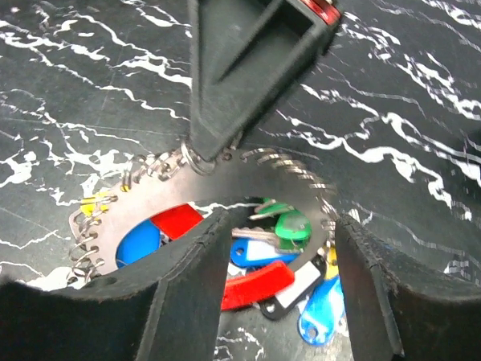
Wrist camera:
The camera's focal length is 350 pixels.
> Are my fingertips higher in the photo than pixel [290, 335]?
Yes.
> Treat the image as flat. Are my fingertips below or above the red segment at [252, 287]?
In the image, the fingertips are above the red segment at [252, 287].
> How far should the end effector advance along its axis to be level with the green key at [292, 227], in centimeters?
Along the gripper's pointing direction, the green key at [292, 227] lies ahead of the fingertips by 3.0 centimeters.
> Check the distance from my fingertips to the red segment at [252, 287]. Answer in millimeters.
From the end effector fingertips to the red segment at [252, 287] it is 71 millimeters.
